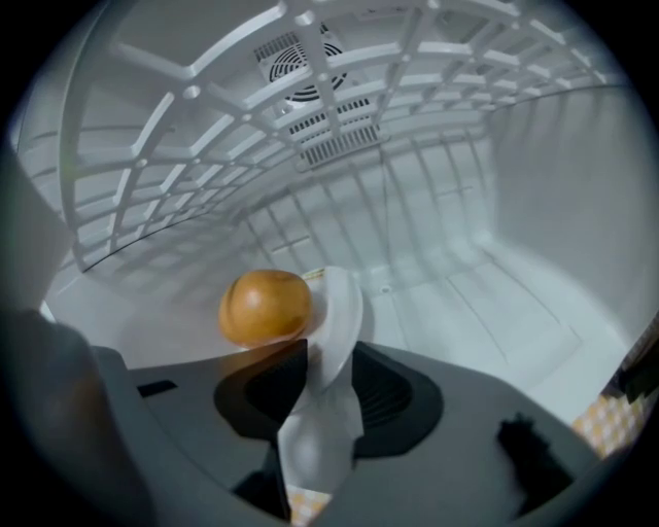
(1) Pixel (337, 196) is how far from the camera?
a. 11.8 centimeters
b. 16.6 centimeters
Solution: b. 16.6 centimeters
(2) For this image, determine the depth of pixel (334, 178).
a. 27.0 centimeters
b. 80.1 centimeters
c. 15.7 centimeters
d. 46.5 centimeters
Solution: c. 15.7 centimeters
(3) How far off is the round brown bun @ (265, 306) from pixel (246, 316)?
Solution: 1.9 centimeters.
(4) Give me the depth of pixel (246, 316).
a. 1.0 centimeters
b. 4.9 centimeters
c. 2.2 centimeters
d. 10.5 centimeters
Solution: d. 10.5 centimeters
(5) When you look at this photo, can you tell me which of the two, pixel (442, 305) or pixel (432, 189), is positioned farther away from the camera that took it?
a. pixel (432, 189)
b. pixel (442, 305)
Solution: a. pixel (432, 189)
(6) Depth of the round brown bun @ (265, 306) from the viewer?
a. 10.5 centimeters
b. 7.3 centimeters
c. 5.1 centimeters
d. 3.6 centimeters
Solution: a. 10.5 centimeters
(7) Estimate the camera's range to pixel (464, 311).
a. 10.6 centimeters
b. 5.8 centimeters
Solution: a. 10.6 centimeters
